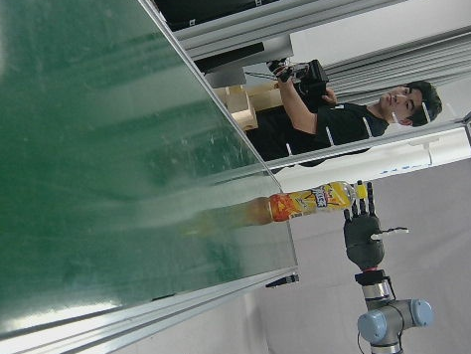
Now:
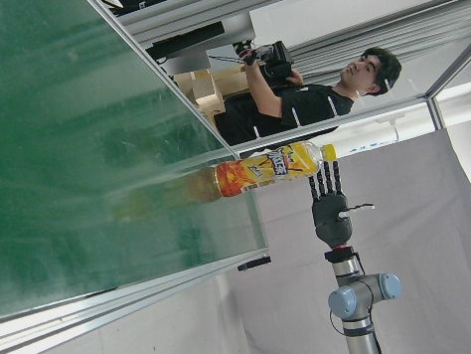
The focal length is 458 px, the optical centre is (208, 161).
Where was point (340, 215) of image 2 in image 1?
[372, 237]
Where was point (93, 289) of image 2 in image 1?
[154, 294]
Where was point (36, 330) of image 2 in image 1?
[110, 327]
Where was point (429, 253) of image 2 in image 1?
[462, 281]
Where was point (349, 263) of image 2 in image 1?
[379, 286]
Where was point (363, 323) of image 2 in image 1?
[392, 349]
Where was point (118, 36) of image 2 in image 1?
[173, 50]
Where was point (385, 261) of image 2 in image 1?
[415, 286]
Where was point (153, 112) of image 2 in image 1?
[201, 128]
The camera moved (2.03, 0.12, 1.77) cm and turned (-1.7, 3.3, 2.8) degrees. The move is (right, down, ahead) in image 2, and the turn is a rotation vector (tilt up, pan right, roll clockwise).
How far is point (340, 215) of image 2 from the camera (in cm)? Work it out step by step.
Match in image 1: (372, 237)
Lens distortion: small
Corrected for the turn = (372, 237) rotated by (1.7, -3.3, -2.8) degrees = (345, 215)
Shift in x = 345 − 340 = 5 px, too small to triangulate
Depth by eye ≈ 139.0 cm
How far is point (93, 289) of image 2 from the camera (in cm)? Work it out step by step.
Match in image 1: (154, 294)
Lens distortion: small
Corrected for the turn = (154, 294) rotated by (1.7, -3.3, -2.8) degrees = (134, 284)
Shift in x = 134 − 93 = 41 px
Pixels from centre = 134 − 208 = -74 px
Depth = (focal length × move right − pixels from centre × move ahead) ÷ shift = (458 × 2.03 − (-74) × 1.77) ÷ 41 = (929.74 − (-130.98)) ÷ 41 = 1060.72 ÷ 41 = 25.9 cm
